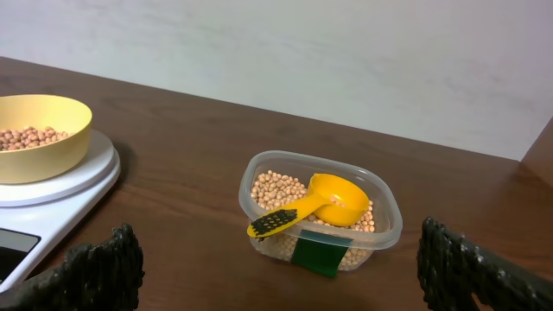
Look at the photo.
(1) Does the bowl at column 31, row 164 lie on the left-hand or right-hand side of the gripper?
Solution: left
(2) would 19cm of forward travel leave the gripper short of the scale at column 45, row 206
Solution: no
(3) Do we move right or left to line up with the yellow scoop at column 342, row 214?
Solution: right
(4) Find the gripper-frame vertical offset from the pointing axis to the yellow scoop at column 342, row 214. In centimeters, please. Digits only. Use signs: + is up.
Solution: -9.3
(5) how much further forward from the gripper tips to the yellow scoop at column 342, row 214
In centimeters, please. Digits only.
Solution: 14.9
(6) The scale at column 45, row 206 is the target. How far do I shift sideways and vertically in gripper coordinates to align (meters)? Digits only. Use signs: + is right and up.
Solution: (-0.219, -0.084)
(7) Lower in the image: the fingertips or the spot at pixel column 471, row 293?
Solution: the spot at pixel column 471, row 293
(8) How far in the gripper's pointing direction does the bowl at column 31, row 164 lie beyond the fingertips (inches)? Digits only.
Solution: 5.8
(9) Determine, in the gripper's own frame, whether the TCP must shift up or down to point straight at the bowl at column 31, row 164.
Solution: down
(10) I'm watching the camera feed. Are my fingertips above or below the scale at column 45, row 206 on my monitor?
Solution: below
